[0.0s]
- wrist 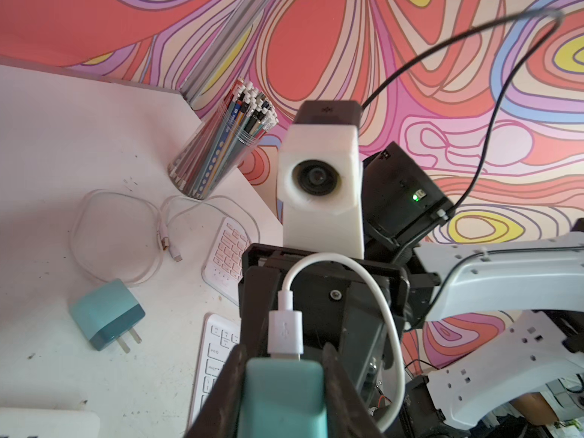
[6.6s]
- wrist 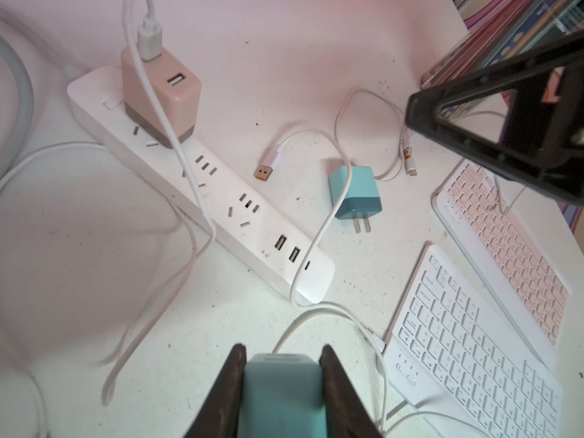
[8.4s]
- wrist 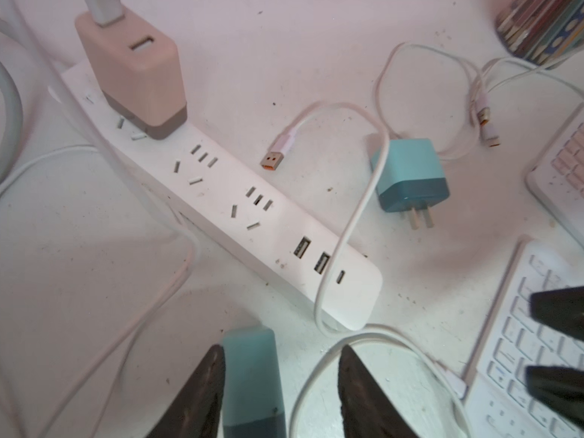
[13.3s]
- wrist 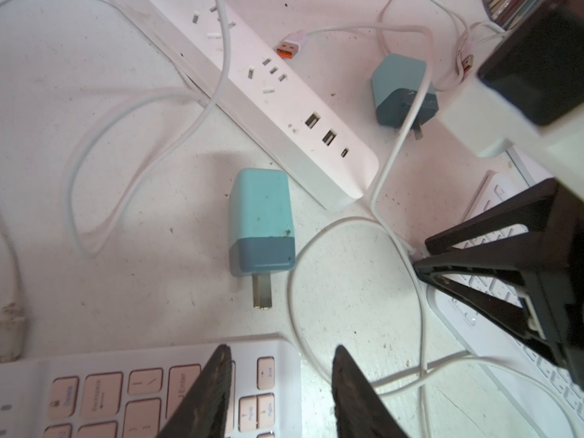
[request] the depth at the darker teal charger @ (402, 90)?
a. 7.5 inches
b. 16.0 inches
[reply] a
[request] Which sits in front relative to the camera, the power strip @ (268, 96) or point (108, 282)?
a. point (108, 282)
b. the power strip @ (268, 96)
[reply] a
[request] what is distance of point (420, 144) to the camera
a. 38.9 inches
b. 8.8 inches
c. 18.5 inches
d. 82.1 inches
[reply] b
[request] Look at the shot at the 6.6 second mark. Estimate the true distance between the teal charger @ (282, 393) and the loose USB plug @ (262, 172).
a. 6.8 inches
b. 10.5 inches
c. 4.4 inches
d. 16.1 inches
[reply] a
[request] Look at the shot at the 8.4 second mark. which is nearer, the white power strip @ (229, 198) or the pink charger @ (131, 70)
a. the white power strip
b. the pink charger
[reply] b
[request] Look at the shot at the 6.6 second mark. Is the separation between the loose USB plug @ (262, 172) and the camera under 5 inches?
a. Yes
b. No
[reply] b
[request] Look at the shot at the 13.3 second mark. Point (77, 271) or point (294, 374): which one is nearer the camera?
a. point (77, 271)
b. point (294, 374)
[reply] a
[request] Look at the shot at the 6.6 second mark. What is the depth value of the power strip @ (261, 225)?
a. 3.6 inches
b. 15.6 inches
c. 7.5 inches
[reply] c
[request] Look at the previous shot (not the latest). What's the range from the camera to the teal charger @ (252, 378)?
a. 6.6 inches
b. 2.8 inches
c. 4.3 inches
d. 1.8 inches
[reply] c
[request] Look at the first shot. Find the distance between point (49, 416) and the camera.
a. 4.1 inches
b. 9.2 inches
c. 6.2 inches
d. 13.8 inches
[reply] c
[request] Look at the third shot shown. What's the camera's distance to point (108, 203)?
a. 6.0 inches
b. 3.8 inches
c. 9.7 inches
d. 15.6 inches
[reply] a
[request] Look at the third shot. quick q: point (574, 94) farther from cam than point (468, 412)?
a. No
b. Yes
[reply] b
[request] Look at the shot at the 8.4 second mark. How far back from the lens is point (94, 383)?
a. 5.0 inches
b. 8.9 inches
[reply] a
